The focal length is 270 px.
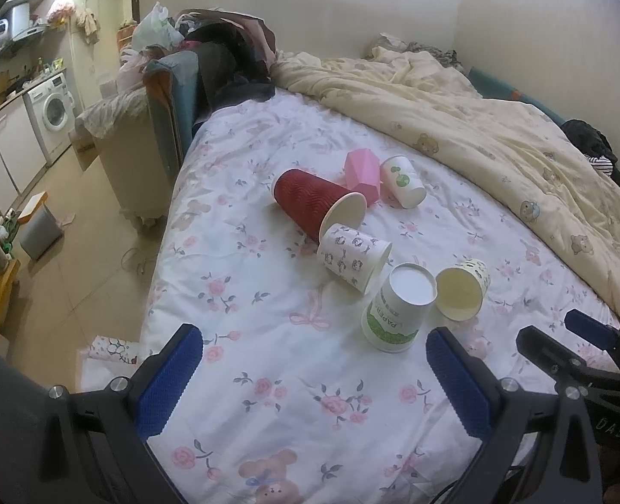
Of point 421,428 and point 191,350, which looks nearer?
point 191,350

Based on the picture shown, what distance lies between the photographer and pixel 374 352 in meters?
0.268

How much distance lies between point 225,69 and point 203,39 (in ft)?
0.821

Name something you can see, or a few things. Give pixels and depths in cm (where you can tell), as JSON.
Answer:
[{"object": "washing machine", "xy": [54, 109]}, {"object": "yellow cartoon cup", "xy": [462, 287], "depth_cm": 27.9}, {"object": "grey bin", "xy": [39, 230]}, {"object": "red cup", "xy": [316, 200], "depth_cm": 32.6}, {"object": "white-and-green cup", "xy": [395, 309], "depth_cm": 23.4}, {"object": "white patterned cup", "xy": [352, 256], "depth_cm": 28.7}]

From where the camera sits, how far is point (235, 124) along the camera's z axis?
0.561 m

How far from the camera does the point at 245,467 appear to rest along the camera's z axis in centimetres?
16.5

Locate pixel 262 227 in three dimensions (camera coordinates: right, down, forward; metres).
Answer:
(-0.068, -0.035, 0.374)

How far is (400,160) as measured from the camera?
440 millimetres

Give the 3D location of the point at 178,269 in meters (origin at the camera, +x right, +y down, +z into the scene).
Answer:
(-0.159, 0.021, 0.293)

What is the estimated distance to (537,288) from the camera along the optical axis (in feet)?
1.066

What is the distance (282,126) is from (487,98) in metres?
1.217

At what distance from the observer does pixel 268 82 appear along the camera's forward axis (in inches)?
36.03

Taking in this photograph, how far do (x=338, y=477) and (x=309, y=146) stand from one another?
564 mm

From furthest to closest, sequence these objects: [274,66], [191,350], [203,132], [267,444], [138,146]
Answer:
[274,66]
[138,146]
[203,132]
[267,444]
[191,350]

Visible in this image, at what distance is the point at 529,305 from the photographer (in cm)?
30.7

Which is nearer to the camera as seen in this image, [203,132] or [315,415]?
[315,415]

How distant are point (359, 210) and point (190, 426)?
31.9 cm

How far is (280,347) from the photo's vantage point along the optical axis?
0.853ft
